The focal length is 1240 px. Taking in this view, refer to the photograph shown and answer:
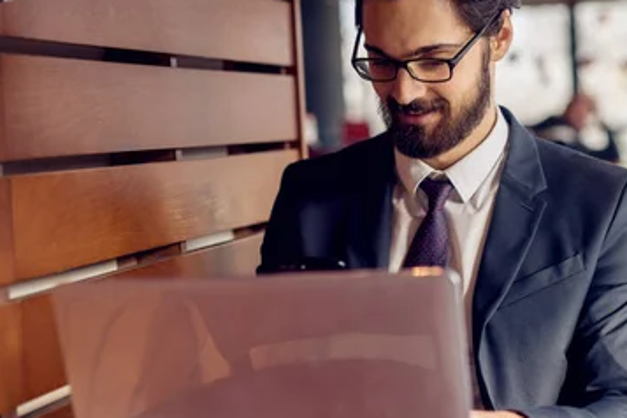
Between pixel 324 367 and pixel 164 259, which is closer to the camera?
pixel 324 367

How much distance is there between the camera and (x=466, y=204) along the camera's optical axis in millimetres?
1959

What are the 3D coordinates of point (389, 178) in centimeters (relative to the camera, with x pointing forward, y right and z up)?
(202, 12, 5)

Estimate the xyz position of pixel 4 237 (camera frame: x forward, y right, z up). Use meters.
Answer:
(1.63, -0.40, -0.04)

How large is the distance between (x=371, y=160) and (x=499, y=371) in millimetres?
450

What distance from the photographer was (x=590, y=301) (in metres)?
1.83

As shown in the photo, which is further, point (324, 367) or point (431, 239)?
point (431, 239)

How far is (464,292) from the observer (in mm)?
1900

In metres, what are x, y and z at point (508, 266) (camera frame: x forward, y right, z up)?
(1.83, 0.29, -0.08)

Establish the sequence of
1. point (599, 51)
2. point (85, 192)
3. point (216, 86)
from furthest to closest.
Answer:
1. point (599, 51)
2. point (216, 86)
3. point (85, 192)

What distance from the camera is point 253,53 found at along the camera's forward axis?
2488 mm

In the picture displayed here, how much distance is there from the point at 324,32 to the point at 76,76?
329 inches

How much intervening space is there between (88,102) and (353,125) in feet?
18.8

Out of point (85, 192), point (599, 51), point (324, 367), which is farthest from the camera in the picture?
point (599, 51)

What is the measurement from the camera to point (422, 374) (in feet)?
3.95

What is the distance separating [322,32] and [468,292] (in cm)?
831

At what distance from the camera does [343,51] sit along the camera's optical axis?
10510 millimetres

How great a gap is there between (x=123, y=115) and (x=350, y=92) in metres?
8.82

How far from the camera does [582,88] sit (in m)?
9.45

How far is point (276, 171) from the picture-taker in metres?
2.63

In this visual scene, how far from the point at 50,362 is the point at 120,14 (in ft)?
1.79

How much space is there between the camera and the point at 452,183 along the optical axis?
6.39ft
